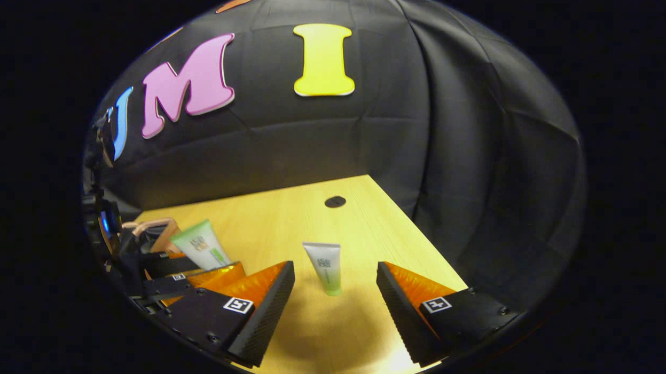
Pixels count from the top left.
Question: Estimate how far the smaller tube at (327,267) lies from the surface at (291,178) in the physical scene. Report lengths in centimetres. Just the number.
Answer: 40

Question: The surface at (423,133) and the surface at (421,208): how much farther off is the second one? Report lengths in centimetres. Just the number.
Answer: 12

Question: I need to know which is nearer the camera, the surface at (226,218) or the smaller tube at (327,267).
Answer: smaller tube at (327,267)

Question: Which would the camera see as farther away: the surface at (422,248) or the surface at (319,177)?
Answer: surface at (319,177)

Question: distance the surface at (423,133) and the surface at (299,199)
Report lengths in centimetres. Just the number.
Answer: 48

